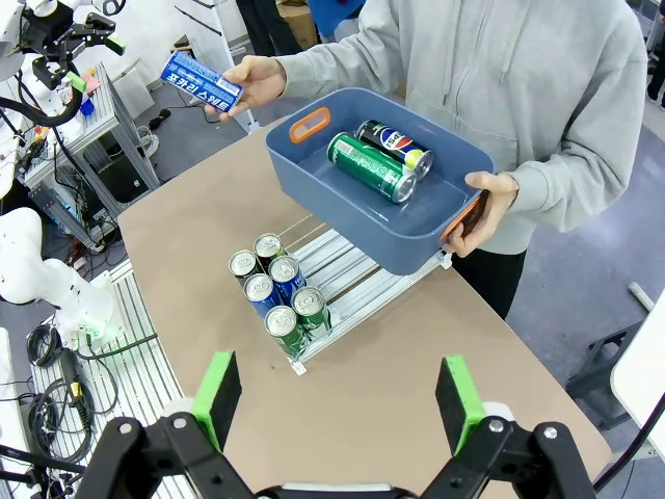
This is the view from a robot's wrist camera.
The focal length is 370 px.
Is the green can located at (283,326) more than 4.1 inches wide, edge to edge? (Y/N)
N.
Distance from the green can located at (283,326) to the blue tub located at (310,129)?
12.2 inches.
